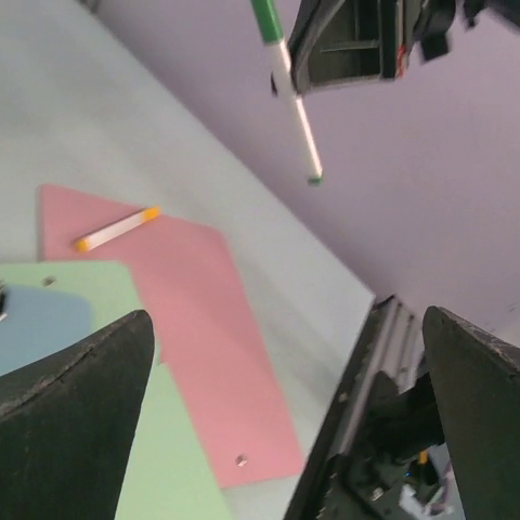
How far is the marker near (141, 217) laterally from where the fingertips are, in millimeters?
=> 158 millimeters to the left.
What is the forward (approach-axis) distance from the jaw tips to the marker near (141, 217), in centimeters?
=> ~27.2 centimeters.
